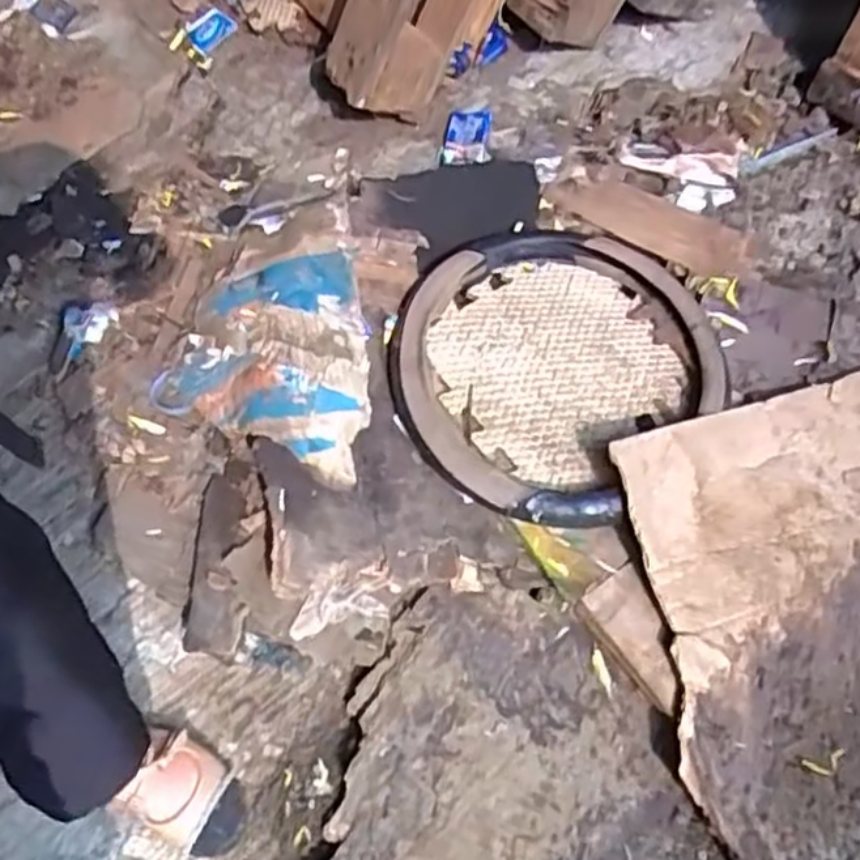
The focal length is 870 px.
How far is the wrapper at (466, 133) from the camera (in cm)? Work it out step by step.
Edges: (466, 110), (466, 164)
Real size ≈ 7.8 cm
Size in pixels = 164 - 110 = 54 px
Depth = focal length · real size / size in pixels = 870 · 7.8 / 54 = 125.7 cm
